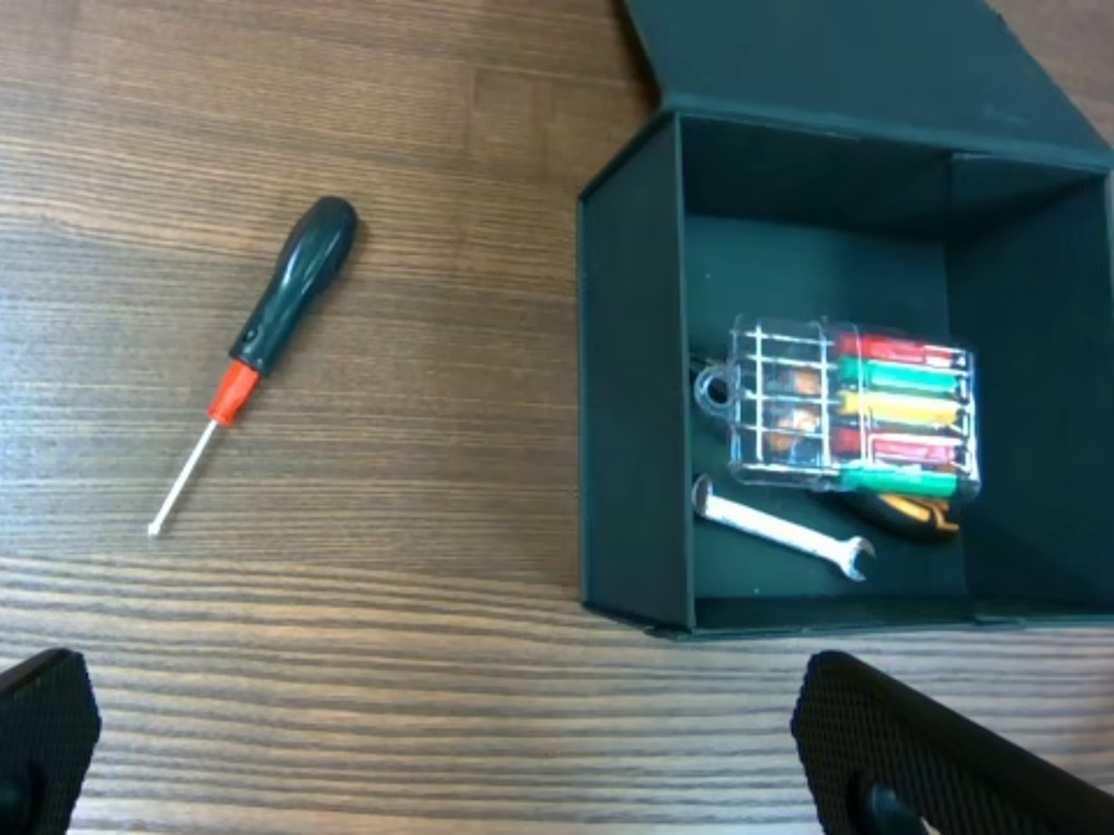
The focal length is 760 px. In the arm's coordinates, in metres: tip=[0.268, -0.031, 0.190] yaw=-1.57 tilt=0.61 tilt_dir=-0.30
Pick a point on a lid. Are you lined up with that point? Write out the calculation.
Lid: at (910, 70)
Going straight down, the gripper lands at: (339, 566)
Error right in the picture ≈ 0.219 m
Error up in the picture ≈ 0.200 m
Picture right, in the arm's axes = (cos(yaw), sin(yaw)) = (cos(-1.57), sin(-1.57)) = (0.001, -1.000)
Picture up, in the arm's axes = (-sin(yaw), cos(yaw)) = (1.000, 0.001)
Move = error right × picture right + error up × picture up = 0.219 × (0.001, -1.000) + 0.200 × (1.000, 0.001) = (0.200, -0.219) m
Target = tip + move = (0.268, -0.031) + (0.200, -0.219) = (0.468, -0.250) m
Distance to move = √(0.200² + (-0.219)²) = 0.297 m
Lined up (within 0.02 m)? 0.297 ≥ 0.02, so no
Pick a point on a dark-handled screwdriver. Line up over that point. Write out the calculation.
Dark-handled screwdriver: at (319, 244)
Going straight down, the gripper lands at: (339, 566)
Error right in the picture ≈ -0.012 m
Error up in the picture ≈ 0.122 m
Picture right, in the arm's axes = (cos(yaw), sin(yaw)) = (cos(-1.57), sin(-1.57)) = (0.001, -1.000)
Picture up, in the arm's axes = (-sin(yaw), cos(yaw)) = (1.000, 0.001)
Move = error right × picture right + error up × picture up = -0.012 × (0.001, -1.000) + 0.122 × (1.000, 0.001) = (0.122, 0.012) m
Target = tip + move = (0.268, -0.031) + (0.122, 0.012) = (0.390, -0.019) m
Distance to move = √(0.122² + 0.012²) = 0.123 m
Lined up before the move (within 0.02 m)? 0.123 ≥ 0.02, so no
